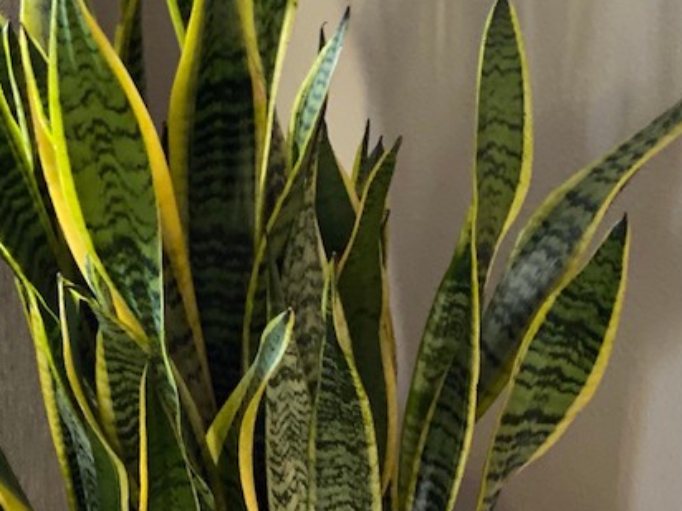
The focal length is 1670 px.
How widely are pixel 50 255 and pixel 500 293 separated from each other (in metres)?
0.24

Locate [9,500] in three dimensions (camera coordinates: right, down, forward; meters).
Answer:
(-0.17, 0.13, 0.87)

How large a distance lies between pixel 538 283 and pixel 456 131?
26cm

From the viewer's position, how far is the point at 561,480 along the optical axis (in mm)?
1097

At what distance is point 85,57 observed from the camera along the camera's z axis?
753 mm

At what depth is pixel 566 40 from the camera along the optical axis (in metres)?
1.00

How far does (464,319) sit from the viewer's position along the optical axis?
868 millimetres

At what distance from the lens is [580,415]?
3.49 feet

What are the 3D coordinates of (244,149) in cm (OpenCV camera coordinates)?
(-5, -6, 89)

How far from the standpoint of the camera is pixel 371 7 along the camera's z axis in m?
1.18

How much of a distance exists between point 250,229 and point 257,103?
7 centimetres

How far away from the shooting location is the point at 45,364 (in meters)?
0.89

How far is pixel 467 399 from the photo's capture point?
859 mm

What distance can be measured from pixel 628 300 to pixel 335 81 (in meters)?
0.34

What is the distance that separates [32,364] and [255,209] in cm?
42

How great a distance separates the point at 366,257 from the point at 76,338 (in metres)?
0.16

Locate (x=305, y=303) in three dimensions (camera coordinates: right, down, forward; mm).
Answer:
(-18, 24, 820)

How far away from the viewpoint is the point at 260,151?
0.85 meters
